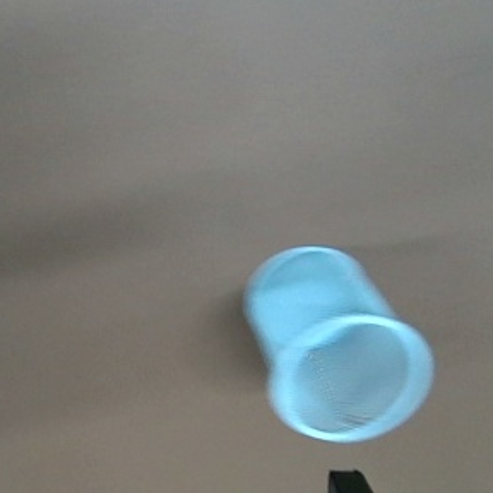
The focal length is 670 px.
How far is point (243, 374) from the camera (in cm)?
49.6
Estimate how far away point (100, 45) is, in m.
0.389
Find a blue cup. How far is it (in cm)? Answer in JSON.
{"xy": [351, 368], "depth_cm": 45.1}
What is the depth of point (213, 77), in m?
0.403
